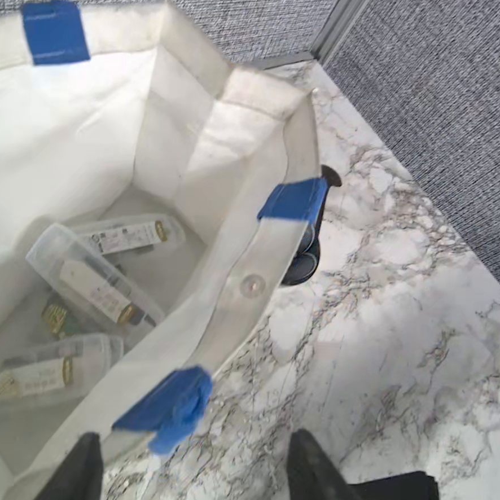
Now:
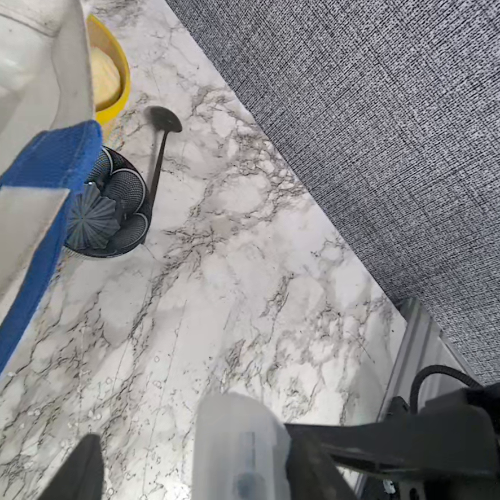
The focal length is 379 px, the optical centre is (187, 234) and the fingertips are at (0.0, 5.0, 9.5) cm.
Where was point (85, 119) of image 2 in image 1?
[312, 177]
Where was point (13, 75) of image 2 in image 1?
[248, 146]
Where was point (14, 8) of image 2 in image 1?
[264, 104]
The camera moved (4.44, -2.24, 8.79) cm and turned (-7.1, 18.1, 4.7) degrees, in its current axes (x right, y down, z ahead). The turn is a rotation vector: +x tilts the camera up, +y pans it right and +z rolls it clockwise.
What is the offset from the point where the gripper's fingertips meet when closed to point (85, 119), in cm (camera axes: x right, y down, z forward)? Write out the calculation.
In image 1: (312, 177)
Lens distortion: small
With the camera's turn undone = (312, 177) rotated by (7.1, -18.1, -4.7) degrees = (183, 126)
Parallax in x = 183 - 85 = 98 px
Pixels from centre = 183 - 187 = -4 px
Depth = (focal length * move right - pixels from centre * move ahead) / parallax = (379 * 4.44 - (-4) * 8.79) / 98 = (1682.76 - (-35.16)) / 98 = 1717.92 / 98 = 17.5 cm
Right of the camera ~ -4.8 cm
Down from the camera ~ -5.0 cm
From the fingertips = (right, down, depth) - fingertips = (-4.8, -5.0, 17.5) - (0.0, 5.0, 9.5) = (-4.8, -10.0, 8.0) cm
Would closing now pinch that exact spot? no
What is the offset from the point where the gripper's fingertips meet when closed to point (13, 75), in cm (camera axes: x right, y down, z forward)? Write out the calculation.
In image 1: (248, 146)
Lens distortion: small
With the camera's turn undone = (248, 146) rotated by (7.1, -18.1, -4.7) degrees = (117, 94)
Parallax in x = 117 - 13 = 104 px
Pixels from centre = 117 - 187 = -70 px
Depth = (focal length * move right - pixels from centre * move ahead) / parallax = (379 * 4.44 - (-70) * 8.79) / 104 = (1682.76 - (-615.3)) / 104 = 2298.06 / 104 = 22.1 cm
Right of the camera ~ -10.2 cm
Down from the camera ~ -8.7 cm
From the fingertips = (right, down, depth) - fingertips = (-10.2, -8.7, 22.1) - (0.0, 5.0, 9.5) = (-10.2, -13.7, 12.6) cm
Would closing now pinch that exact spot? no
